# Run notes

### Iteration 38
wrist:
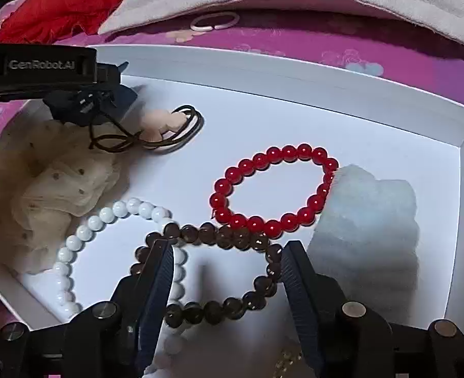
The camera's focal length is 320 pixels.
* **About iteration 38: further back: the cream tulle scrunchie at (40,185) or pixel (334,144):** pixel (334,144)
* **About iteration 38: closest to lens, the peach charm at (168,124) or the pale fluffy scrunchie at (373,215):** the pale fluffy scrunchie

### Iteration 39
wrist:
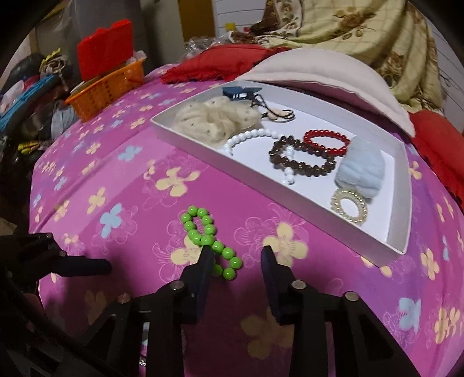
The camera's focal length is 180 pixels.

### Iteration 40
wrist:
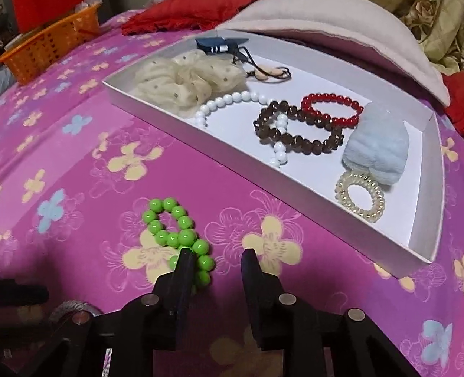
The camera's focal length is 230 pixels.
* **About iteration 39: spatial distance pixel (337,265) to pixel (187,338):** 0.128 metres
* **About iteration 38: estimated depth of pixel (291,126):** 0.204 metres
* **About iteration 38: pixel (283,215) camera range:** 0.161 metres
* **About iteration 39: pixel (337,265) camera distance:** 0.122 metres
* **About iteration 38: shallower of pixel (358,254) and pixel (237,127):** pixel (358,254)
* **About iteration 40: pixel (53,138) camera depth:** 0.206 metres
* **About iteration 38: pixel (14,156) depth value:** 0.187 metres
